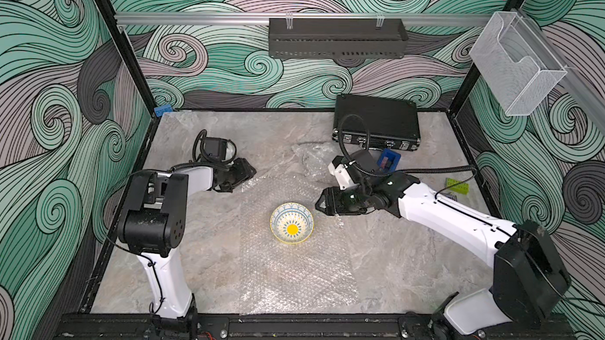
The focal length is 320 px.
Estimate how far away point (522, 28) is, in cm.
87.5
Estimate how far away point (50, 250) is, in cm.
74.8
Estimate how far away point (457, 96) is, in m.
1.223
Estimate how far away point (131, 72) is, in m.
1.108
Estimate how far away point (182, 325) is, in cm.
63.8
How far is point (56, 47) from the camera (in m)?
0.767
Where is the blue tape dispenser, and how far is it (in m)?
(388, 159), 1.007 m
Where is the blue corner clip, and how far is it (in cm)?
(159, 111), 124.4 cm
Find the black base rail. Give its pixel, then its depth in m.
(77, 331), 0.752 m
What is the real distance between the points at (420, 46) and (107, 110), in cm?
103.8
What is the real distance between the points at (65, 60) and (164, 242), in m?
0.579
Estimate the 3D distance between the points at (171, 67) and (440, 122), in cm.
102.3
